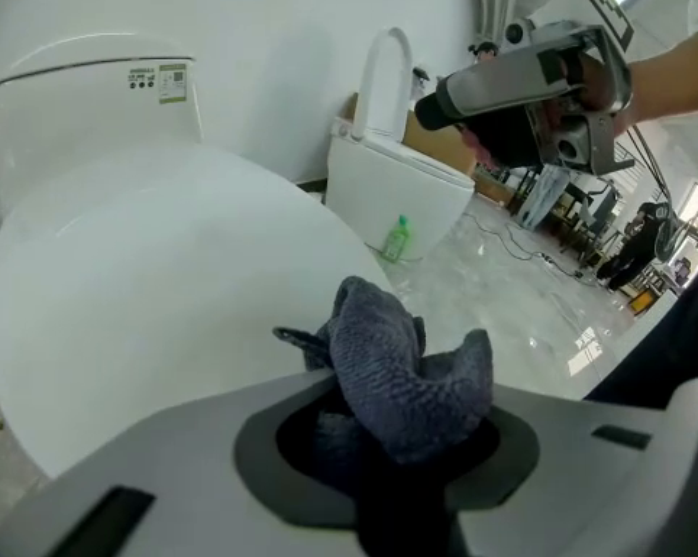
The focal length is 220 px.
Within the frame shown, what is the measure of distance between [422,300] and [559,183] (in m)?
2.682

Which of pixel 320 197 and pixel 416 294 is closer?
pixel 416 294

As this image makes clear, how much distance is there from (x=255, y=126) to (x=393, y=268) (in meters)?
0.839

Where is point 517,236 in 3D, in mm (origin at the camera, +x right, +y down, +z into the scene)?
(1767, -431, 1862)

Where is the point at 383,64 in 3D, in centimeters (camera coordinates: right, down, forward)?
(11.4, -92.5, 68.8)

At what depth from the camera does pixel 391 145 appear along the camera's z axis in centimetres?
84.8

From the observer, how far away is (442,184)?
28.42 inches

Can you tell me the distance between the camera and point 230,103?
1.984 ft

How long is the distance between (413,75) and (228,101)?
1782mm

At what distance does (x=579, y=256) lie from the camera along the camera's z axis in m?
2.156

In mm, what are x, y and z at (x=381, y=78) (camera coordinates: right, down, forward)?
(115, -883, 739)

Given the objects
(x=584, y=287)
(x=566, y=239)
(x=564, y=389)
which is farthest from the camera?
(x=566, y=239)

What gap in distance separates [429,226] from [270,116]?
2.712ft

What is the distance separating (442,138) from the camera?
0.931 metres

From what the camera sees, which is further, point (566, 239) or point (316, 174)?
point (566, 239)

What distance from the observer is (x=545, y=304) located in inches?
40.96

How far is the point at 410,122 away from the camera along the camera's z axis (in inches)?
38.36

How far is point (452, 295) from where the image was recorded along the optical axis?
907mm

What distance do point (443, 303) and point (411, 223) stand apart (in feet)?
1.200

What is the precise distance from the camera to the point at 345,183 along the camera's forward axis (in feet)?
3.061

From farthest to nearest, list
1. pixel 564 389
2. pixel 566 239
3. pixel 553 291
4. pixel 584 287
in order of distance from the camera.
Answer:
pixel 566 239 → pixel 584 287 → pixel 553 291 → pixel 564 389

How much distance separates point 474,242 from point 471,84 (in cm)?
159.0

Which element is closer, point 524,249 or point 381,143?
point 381,143
